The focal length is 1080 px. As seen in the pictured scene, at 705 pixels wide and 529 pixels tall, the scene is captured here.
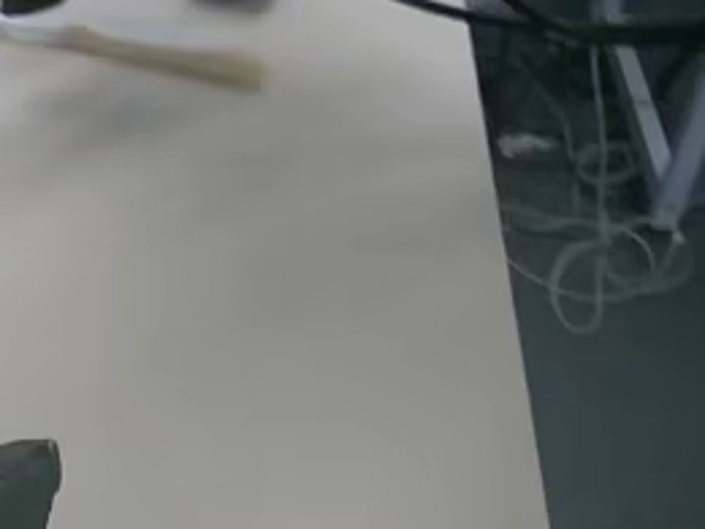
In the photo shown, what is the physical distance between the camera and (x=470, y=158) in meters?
0.546

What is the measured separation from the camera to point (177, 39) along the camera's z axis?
0.607 meters

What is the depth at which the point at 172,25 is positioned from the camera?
0.616 meters

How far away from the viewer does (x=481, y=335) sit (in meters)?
0.453

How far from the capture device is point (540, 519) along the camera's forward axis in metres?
0.381

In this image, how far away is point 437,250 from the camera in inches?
19.40

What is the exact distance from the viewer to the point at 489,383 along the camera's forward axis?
0.432 meters

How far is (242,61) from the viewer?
592 millimetres
